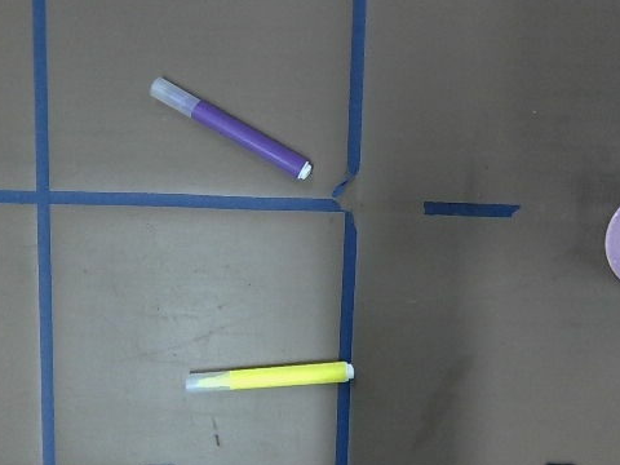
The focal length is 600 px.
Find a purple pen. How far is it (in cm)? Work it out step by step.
Pixel: (230, 129)
Edge pixels: (153, 84), (310, 172)
Span in the image = √((310 - 153)² + (172 - 84)²) = 180 px
Actual span ≈ 13.6 cm
Depth = focal length × actual span / span in the image = 600 × 13.6 / 180 = 45.3 cm
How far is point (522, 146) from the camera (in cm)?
45.8
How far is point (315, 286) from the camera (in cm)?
47.2
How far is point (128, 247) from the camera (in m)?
0.47
